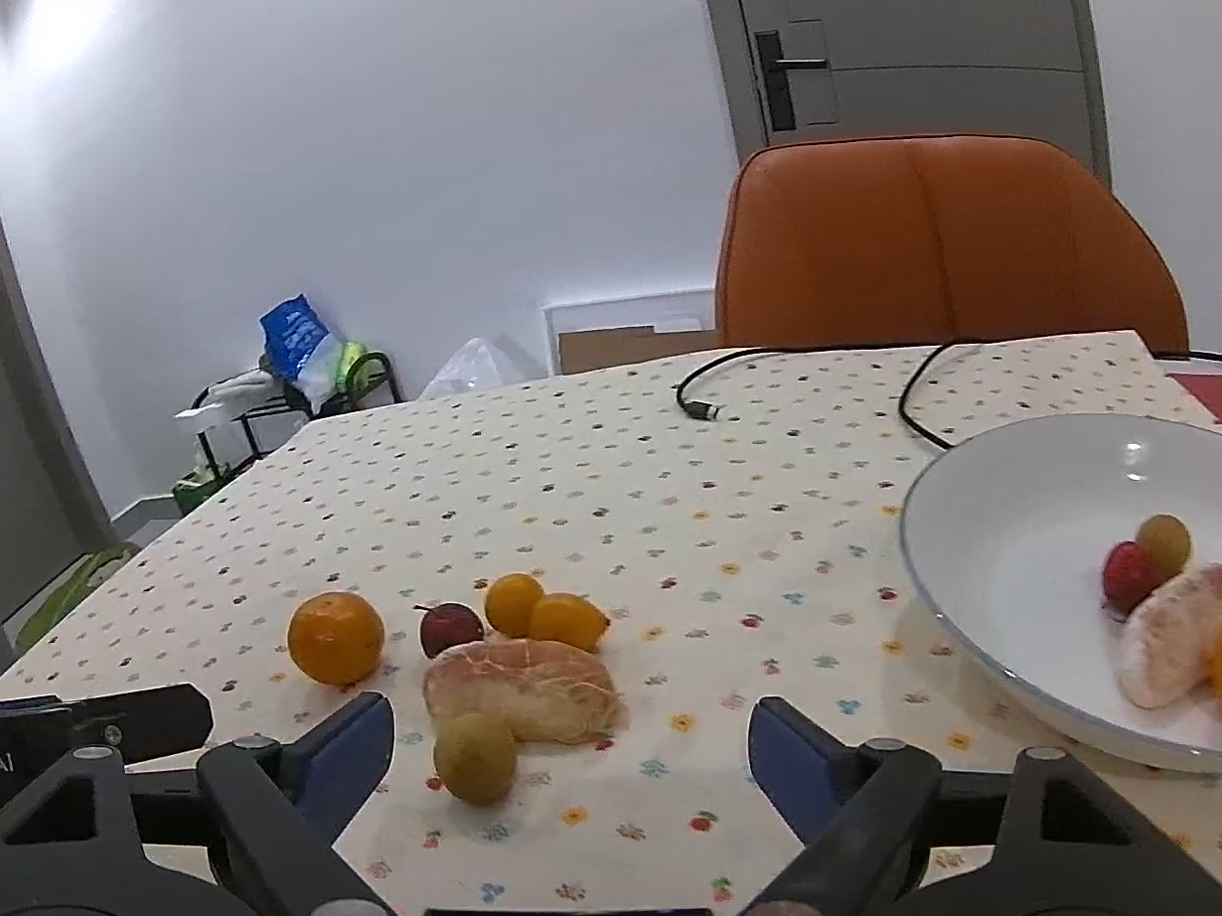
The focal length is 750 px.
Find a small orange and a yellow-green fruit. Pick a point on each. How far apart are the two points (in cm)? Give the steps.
Small orange: at (511, 595), depth ≈ 28.6 cm
Yellow-green fruit: at (473, 752), depth ≈ 21.5 cm
Offset across the image ≈ 4.2 cm
Depth offset = 28.6 - 21.5 = 7.1 cm
Total distance = √(offset across the image² + depth offset²) = √(4.2² + 7.1²) = 8.2 cm
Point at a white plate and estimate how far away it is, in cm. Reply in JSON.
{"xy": [1013, 520], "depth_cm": 26.0}
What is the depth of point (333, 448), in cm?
55.4
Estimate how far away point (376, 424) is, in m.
0.586
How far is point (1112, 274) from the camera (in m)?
0.519
